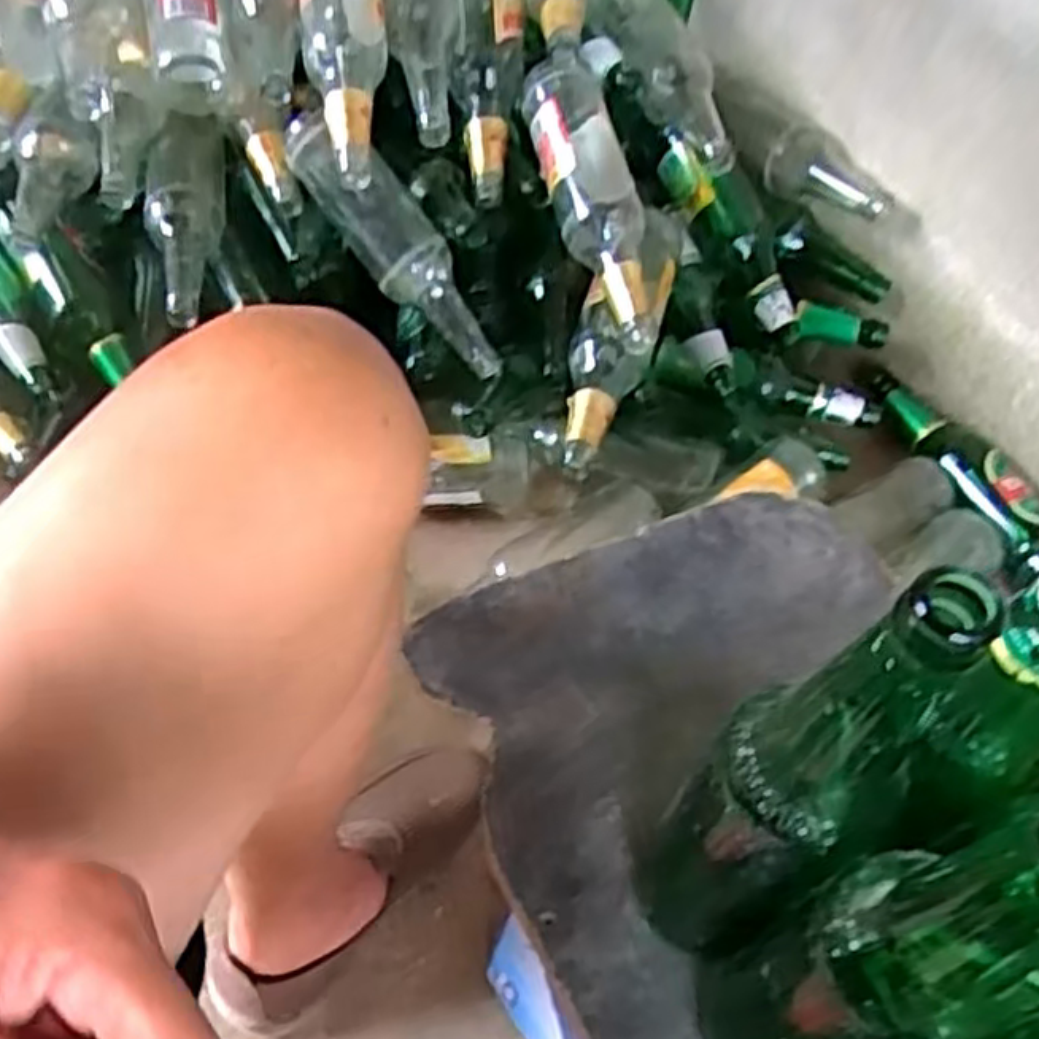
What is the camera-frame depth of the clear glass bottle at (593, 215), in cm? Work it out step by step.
Edges: (548, 56), (644, 340)
True span parallel to the image plane ≈ 25.8 cm
Span in the image = √((644 - 548)² + (340 - 56)²) = 300 px
Focal length ≈ 1040 px
Distance from the camera = focal length · true span / span in the image = 1040 · 25.8 / 300 = 89.4 cm
